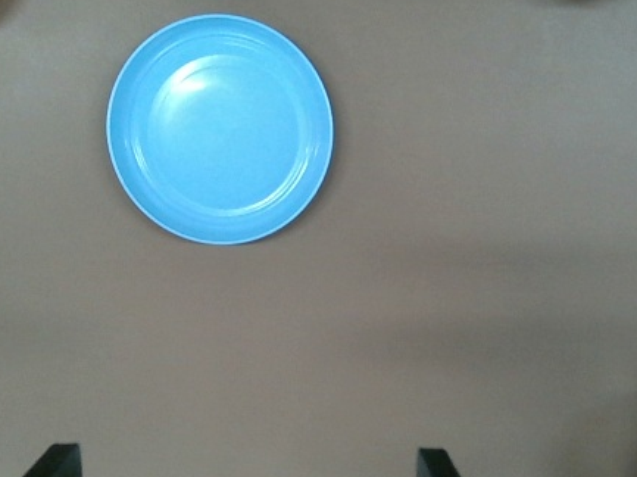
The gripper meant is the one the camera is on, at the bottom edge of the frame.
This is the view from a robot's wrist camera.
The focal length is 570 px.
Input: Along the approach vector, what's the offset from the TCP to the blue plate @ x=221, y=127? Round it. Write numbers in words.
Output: thirty-seven centimetres
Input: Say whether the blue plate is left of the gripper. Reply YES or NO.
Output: YES
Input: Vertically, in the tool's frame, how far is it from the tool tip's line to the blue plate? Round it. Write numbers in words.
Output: up: thirteen centimetres
